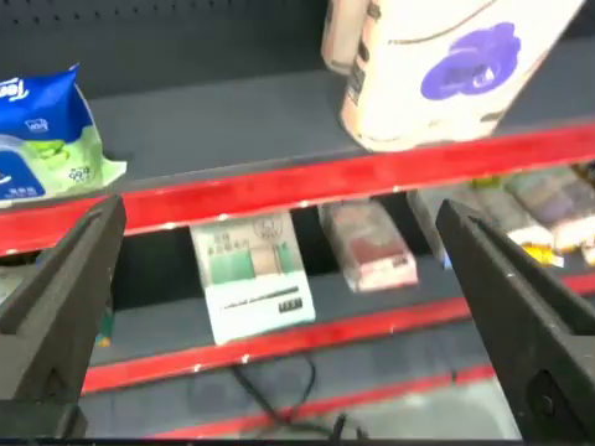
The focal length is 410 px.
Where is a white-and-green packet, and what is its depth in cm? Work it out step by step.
Position in the image: (254, 273)
Opposite edges: (202, 286), (301, 263)
Size in the image = sqrt((301 - 202)^2 + (286 - 263)^2) = 102 px
Real size ≈ 17.1 cm
Depth = focal length * real size / size in the image = 410 * 17.1 / 102 = 68.7 cm
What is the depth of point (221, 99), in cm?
43.2
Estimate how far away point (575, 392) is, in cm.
7.4
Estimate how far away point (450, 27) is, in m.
0.283
